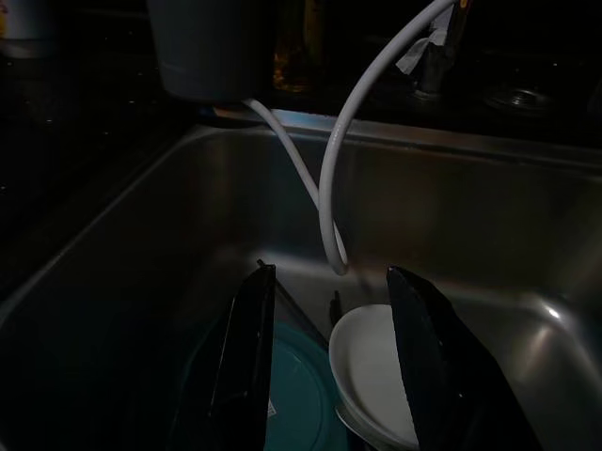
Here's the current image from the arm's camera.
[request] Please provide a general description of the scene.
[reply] The photo shows a dimly lit metal sink holding a teal plate, white dishware and some dark, slender items. A white hose loops down into the sink from above, and a dark container stands near the rim. Two black gripper fingers extend into the view from the bottom.
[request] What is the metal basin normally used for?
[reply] Washing dishes.
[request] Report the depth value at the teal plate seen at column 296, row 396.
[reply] ~37.1 centimetres
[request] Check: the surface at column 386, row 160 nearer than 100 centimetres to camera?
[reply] yes
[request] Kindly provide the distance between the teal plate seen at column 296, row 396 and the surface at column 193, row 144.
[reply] ~28.0 centimetres
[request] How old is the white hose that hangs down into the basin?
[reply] The age of the hose cannot be determined from the photo.
